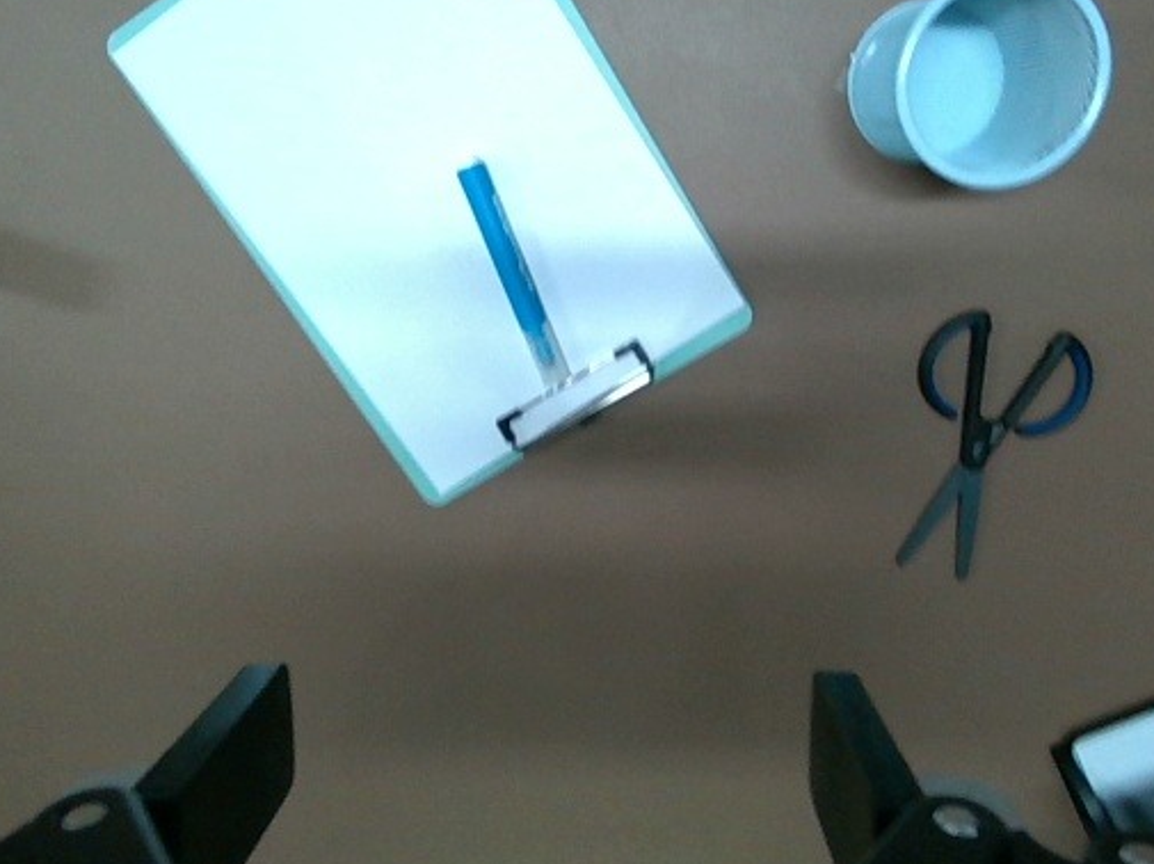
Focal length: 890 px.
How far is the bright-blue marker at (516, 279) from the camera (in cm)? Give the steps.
True size ~ 13.1 cm
Edge pixels: (469, 164), (559, 384)
Size in pixels = sqrt((559 - 469)**2 + (384 - 164)**2) = 238 px
Depth = focal length * true size / size in pixels = 890 * 13.1 / 238 = 49.0 cm
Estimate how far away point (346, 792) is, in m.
0.59
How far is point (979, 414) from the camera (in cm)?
50.6
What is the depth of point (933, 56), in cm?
45.2
